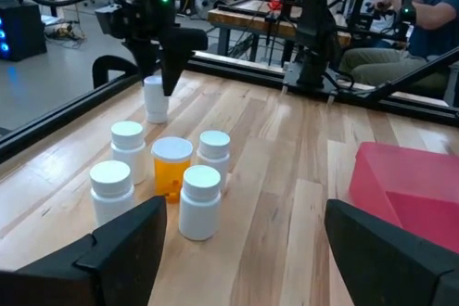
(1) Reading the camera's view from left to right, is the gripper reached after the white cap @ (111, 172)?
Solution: Yes.
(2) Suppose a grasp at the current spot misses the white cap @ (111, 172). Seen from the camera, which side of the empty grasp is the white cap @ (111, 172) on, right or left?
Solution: Left.
